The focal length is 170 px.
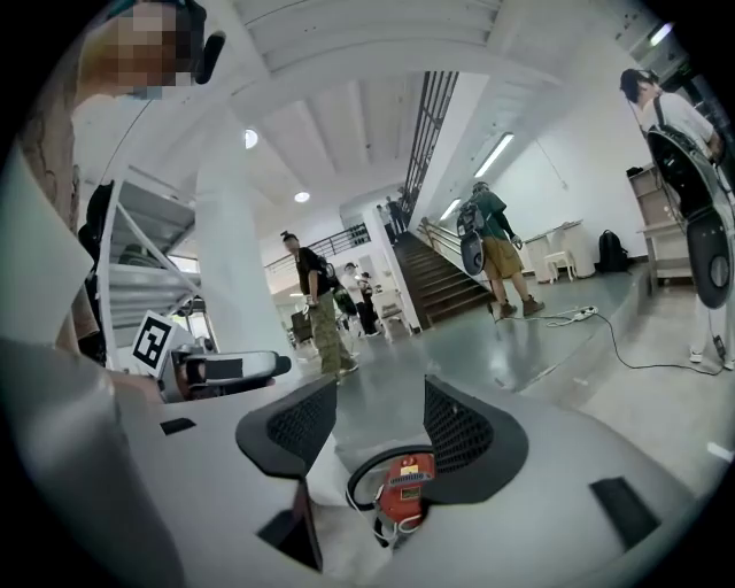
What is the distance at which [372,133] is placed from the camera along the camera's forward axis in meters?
4.921

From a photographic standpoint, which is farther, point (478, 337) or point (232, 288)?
point (478, 337)

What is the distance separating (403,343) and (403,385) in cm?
101.4

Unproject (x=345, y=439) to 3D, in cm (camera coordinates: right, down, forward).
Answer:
(-17.3, 85.2, 83.5)

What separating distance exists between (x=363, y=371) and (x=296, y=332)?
208.5 cm

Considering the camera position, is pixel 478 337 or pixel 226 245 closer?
pixel 226 245

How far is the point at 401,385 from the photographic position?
4.184ft

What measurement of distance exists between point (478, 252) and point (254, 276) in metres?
1.894

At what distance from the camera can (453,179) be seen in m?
3.054

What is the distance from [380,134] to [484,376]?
7.645 meters

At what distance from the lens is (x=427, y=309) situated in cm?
283.7

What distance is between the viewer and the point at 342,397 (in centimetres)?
136.8

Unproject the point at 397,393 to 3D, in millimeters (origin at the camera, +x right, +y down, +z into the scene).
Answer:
(174, 738, 1183)

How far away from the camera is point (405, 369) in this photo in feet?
5.023

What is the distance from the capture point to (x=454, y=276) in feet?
10.963

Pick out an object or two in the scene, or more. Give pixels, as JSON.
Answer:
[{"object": "vacuum cleaner", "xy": [402, 488]}]

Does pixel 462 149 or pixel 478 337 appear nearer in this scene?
pixel 478 337

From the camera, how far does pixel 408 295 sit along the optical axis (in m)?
2.512
